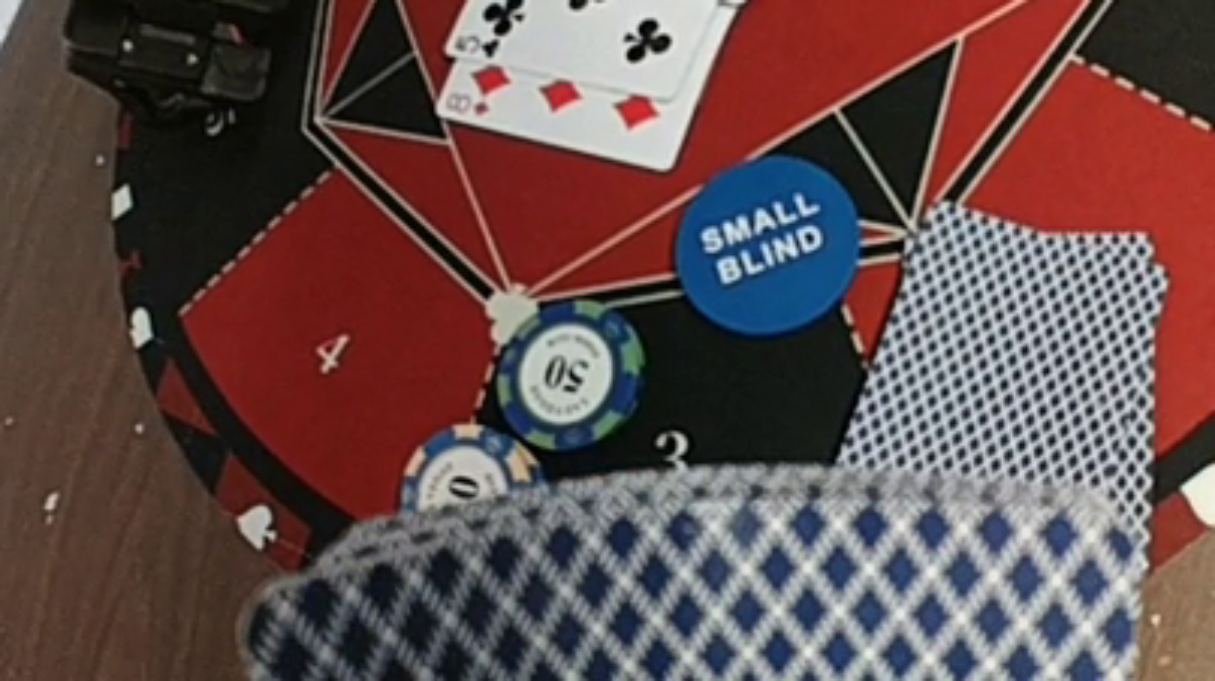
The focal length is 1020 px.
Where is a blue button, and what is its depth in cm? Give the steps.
Position in the image: (773, 233)
Edge pixels: (676, 247), (857, 247)
Span in pixels = 857 - 676 = 181 px
Real span ≈ 4.7 cm
Distance = focal length × real span / span in pixels = 1020 × 4.7 / 181 = 26.5 cm
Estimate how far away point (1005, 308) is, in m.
0.238
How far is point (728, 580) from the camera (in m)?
0.063
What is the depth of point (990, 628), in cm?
6.4
